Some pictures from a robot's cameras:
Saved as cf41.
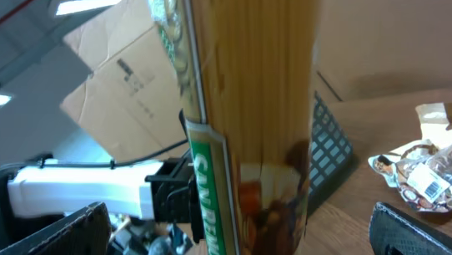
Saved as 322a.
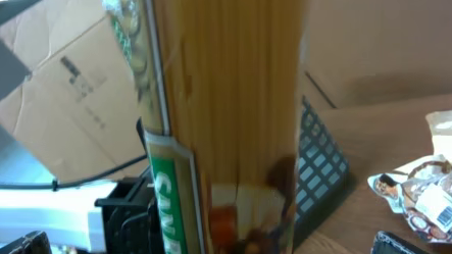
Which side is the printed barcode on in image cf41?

right

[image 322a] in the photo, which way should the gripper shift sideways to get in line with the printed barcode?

right

